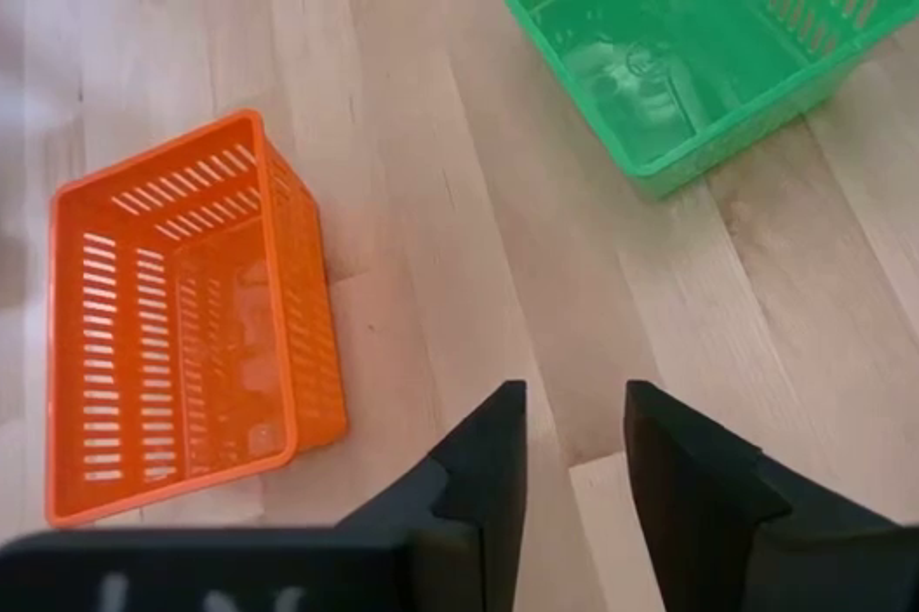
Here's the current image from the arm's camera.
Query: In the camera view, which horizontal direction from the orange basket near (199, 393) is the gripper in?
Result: right
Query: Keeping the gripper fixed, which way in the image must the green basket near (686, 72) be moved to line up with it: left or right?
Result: left
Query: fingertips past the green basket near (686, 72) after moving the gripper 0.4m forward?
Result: yes
